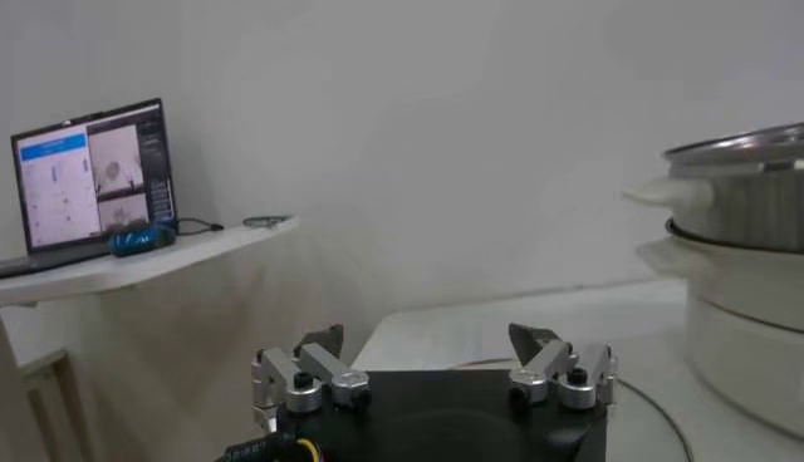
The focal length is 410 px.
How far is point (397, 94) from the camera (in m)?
0.720
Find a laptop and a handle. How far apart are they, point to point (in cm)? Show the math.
Laptop: pixel (91, 161), depth ≈ 78.0 cm
Handle: pixel (673, 192), depth ≈ 33.0 cm
Gap across the image ≈ 82.5 cm
Depth gap = 78.0 − 33.0 = 45.0 cm
Distance = √(gap across the image² + depth gap²) = √(82.5² + 45.0²) = 94.0 cm
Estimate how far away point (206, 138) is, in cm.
81.9
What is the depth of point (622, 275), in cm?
68.6
